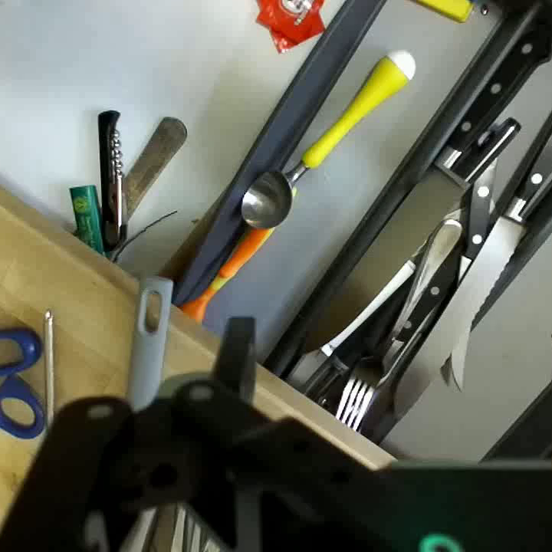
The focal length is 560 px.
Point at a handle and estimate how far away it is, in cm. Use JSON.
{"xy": [394, 71], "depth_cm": 43.1}
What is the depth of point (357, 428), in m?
0.509
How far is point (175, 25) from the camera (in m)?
0.494
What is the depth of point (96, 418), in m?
0.104
